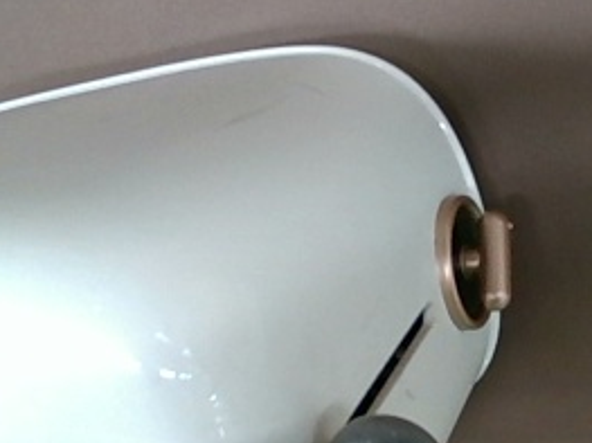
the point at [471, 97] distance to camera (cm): 27
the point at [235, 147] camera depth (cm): 21
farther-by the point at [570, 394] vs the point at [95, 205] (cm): 12
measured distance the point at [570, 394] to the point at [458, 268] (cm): 9
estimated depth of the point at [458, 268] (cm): 24
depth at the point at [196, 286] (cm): 16
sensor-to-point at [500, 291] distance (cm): 24
